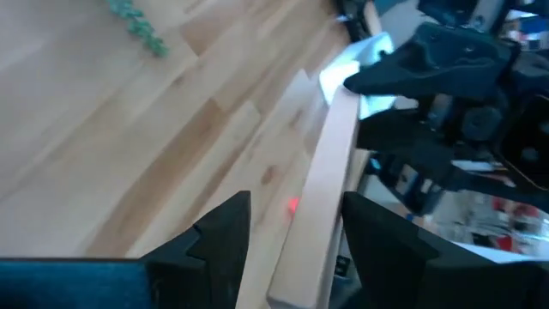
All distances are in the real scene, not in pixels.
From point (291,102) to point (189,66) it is 20 cm.
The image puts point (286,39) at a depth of 47 cm.
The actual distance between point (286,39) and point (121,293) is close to 49 cm.
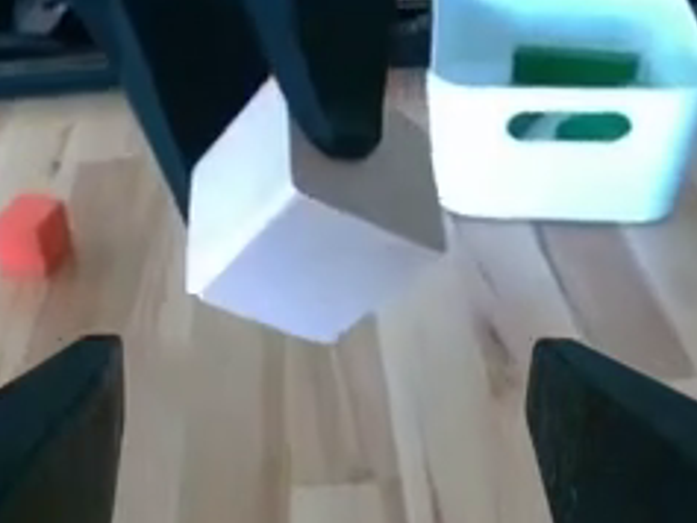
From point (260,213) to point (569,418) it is 6 cm.
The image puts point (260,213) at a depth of 14 cm.
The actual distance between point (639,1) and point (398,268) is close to 52 cm.
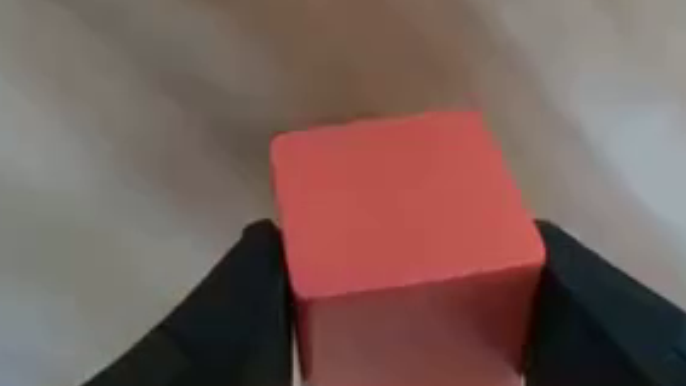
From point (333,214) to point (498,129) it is 5 cm.
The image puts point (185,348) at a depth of 7 cm.
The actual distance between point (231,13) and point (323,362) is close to 6 cm.
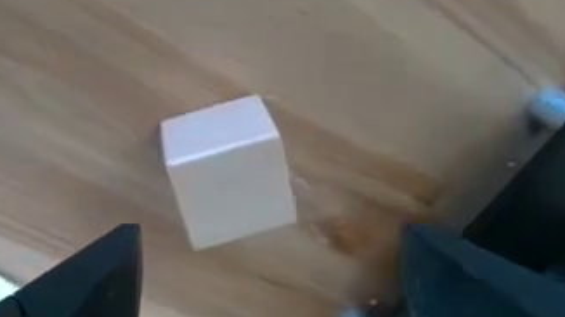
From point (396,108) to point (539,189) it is 5 cm.
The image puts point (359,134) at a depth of 19 cm.
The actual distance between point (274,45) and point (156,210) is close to 7 cm.
